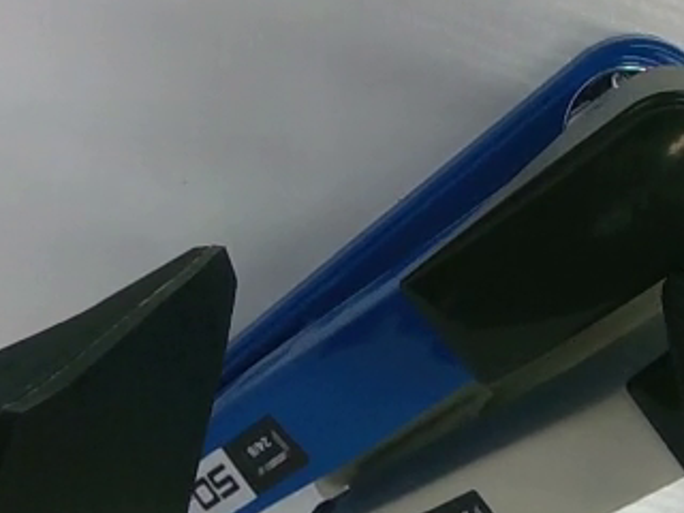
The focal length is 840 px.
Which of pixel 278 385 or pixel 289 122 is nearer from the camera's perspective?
pixel 278 385

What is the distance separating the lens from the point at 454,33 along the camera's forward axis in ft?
0.604

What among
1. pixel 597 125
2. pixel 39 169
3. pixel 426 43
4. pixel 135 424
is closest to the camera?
pixel 135 424

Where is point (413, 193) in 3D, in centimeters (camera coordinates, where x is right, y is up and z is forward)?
(1.7, 1.5, 19.5)

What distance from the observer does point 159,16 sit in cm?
19.3

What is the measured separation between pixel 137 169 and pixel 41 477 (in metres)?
0.124

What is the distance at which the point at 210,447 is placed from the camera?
7.03 inches

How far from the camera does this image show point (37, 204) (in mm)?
210

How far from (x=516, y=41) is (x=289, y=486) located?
0.351ft

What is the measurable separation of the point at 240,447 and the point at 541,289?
7.1cm

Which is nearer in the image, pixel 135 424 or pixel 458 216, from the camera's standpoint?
pixel 135 424

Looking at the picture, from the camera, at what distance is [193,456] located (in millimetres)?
137

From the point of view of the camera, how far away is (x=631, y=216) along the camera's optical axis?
136mm

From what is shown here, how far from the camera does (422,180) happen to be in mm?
195

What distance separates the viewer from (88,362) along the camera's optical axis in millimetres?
100

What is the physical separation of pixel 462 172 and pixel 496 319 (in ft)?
0.171

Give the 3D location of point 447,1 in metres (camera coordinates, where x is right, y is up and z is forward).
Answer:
(0.024, 0.057, 0.182)

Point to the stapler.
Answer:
(471, 276)
